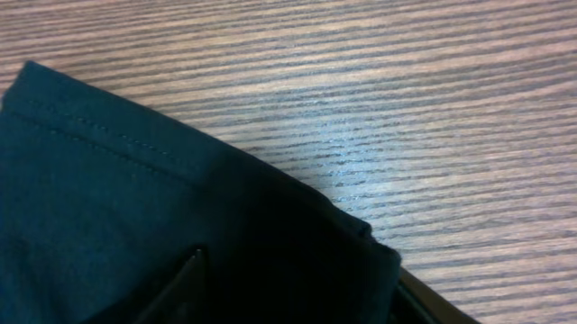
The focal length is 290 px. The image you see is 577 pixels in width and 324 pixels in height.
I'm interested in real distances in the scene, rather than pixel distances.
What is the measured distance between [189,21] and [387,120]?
0.282 ft

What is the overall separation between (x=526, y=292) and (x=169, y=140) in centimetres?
13.3

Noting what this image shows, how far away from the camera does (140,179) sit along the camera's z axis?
3.95 inches

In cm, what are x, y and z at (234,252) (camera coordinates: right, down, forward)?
(-1.8, 3.0, 9.8)

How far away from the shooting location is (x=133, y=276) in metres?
0.10

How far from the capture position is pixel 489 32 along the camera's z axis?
4.48 inches

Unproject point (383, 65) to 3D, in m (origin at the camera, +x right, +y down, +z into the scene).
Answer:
(0.036, -0.037, 0.112)

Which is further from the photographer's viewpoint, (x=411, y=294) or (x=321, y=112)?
(x=321, y=112)

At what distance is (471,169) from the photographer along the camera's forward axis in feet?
0.35

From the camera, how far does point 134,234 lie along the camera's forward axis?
0.321ft

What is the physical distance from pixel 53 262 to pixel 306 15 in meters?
0.13

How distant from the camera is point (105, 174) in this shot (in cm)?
10.0

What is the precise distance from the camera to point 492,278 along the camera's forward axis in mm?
99

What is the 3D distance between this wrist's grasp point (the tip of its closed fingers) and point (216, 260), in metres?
0.02

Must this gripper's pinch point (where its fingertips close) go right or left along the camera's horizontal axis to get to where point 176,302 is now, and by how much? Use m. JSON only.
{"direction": "left", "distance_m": 0.028}

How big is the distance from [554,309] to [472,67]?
89mm

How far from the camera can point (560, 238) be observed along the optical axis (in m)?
0.10

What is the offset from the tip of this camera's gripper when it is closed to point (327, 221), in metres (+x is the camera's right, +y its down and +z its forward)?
(0.013, -0.014, 0.003)

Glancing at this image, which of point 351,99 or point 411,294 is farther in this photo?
point 351,99

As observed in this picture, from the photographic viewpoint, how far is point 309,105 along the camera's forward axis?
0.11 meters

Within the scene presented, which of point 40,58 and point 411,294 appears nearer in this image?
point 411,294

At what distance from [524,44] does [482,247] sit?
8.1 centimetres

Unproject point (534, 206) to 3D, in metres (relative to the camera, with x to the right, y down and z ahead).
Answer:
(0.087, 0.016, 0.103)

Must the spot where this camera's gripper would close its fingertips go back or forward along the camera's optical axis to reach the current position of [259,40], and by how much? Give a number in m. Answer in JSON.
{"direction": "forward", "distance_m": 0.018}
